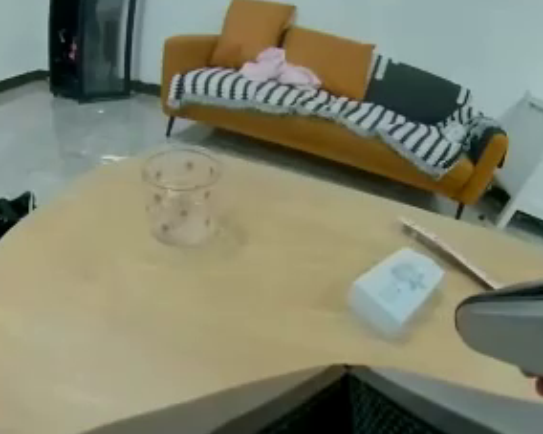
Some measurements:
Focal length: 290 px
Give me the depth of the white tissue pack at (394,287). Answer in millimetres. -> 287 millimetres
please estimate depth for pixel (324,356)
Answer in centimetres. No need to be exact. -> 25 centimetres
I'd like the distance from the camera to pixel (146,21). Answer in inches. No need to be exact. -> 74 inches
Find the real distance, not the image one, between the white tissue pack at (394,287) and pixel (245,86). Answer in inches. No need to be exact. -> 50 inches
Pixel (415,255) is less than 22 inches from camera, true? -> Yep
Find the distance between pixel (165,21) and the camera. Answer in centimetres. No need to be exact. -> 185 centimetres
